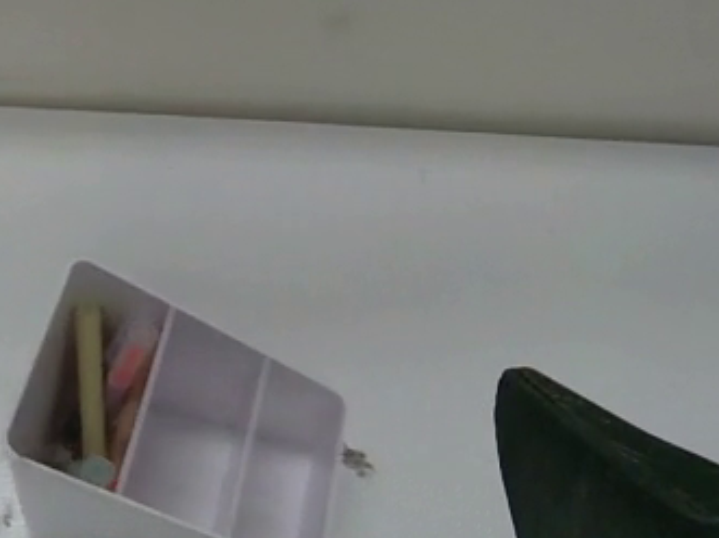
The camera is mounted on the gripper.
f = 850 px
Operator: Of the right or left border of the picture, which does the white box near column 233, row 500 sit nearer to?
Robot: left
Operator: If you had to point to where the white box near column 233, row 500 is, would you point left or right of centre?
Robot: left
